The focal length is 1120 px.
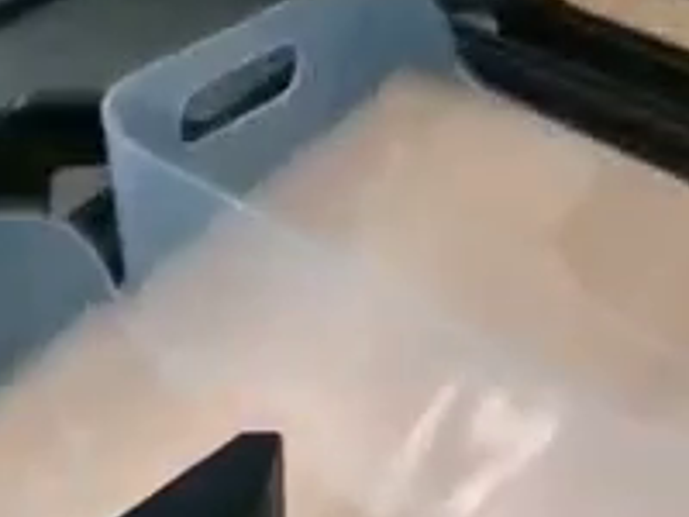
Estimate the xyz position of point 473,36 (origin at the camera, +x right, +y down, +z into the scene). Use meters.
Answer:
(0.057, -0.097, 0.490)

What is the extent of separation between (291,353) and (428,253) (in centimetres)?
7.3

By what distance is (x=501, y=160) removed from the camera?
0.447m

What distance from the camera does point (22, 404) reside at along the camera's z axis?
1.031ft

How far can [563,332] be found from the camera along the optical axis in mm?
371

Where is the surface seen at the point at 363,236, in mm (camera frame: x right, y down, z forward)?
(7, -8, 397)

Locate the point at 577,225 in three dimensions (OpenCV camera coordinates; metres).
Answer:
(0.088, -0.012, 0.418)

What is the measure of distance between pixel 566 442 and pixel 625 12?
31.3cm

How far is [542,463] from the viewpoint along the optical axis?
0.323 meters

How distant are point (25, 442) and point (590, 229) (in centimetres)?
22.2

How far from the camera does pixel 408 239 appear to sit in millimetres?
398

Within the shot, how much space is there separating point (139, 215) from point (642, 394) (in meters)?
0.167

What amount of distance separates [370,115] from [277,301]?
126 mm

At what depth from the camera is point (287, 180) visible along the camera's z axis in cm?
41.6

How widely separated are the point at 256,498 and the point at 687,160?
0.396m

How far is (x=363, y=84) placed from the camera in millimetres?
438

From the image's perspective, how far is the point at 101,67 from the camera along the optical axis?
2087mm

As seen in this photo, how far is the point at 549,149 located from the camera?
457 millimetres
